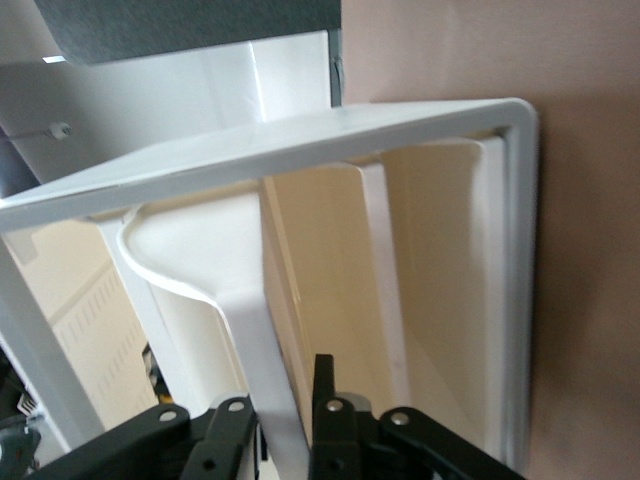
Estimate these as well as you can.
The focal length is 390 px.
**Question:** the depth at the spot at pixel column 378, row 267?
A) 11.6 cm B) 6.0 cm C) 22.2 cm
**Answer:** C) 22.2 cm

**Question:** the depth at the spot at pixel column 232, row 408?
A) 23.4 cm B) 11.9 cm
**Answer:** B) 11.9 cm

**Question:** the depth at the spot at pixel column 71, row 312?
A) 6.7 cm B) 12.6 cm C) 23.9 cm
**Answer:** C) 23.9 cm

